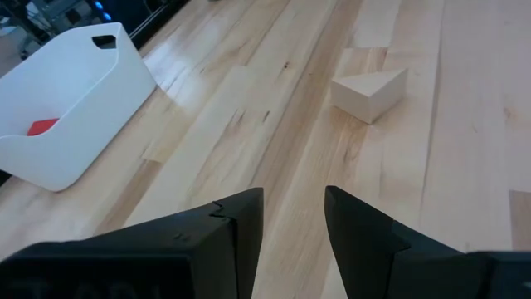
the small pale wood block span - 5.6 centimetres.
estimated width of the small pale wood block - 3.6 centimetres.
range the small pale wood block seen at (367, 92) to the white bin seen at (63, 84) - 40.2 centimetres.
